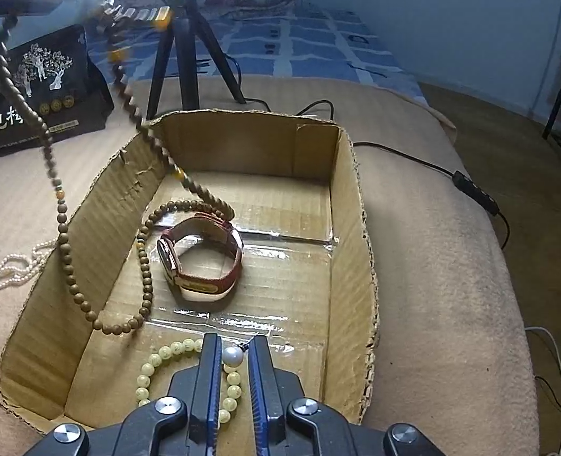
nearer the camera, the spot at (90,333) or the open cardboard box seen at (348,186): the spot at (90,333)
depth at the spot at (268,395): 8.0 centimeters
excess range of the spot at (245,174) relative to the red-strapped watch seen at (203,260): 6.8 centimeters
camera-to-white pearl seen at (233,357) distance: 17.9 centimeters
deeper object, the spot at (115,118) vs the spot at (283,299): the spot at (115,118)
